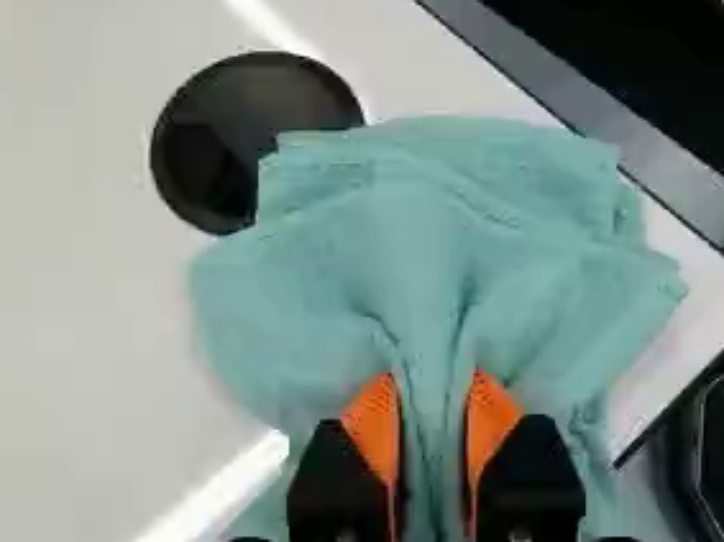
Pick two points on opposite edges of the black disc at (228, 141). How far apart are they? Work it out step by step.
True span ≈ 8.8 cm
Endpoints: (163, 201), (319, 61)
Span in the image = √((319 - 163)² + (201 - 61)²) = 210 px
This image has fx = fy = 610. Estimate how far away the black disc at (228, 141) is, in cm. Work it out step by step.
Distance = focal length × true span / span in the image = 610 × 8.8 / 210 = 25.6 cm
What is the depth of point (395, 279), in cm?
19.8
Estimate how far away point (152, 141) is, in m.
0.25
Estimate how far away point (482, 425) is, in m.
0.15
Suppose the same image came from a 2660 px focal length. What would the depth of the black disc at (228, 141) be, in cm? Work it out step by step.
Distance = focal length × true span / span in the image = 2660 × 8.8 / 210 = 111.5 cm
